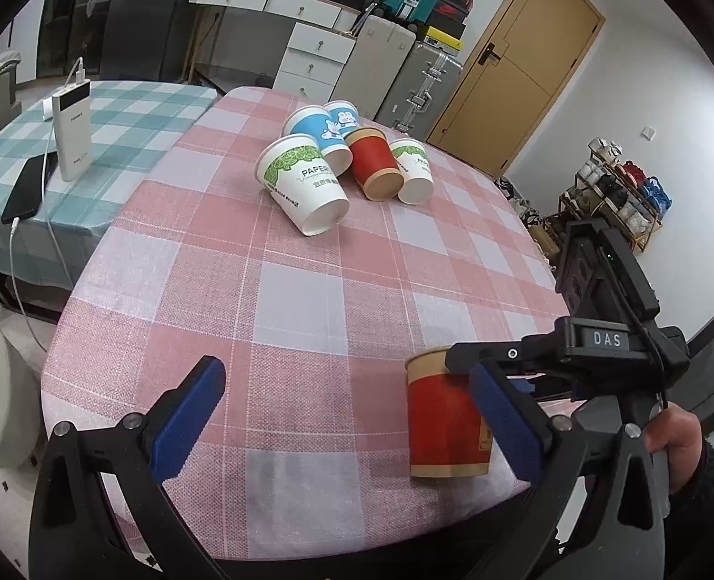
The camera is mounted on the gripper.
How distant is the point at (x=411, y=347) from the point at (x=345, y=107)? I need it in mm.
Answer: about 360 mm
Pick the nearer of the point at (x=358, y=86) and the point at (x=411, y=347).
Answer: the point at (x=411, y=347)
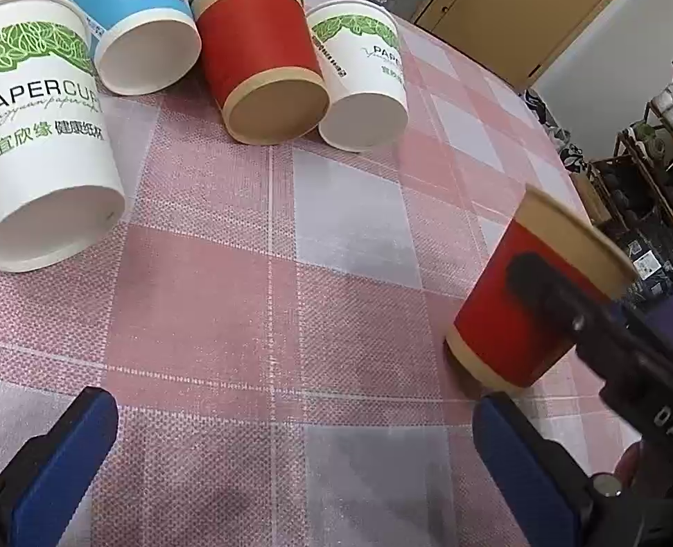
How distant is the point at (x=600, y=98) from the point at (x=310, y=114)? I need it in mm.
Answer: about 2503 mm
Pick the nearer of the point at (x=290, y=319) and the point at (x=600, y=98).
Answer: the point at (x=290, y=319)
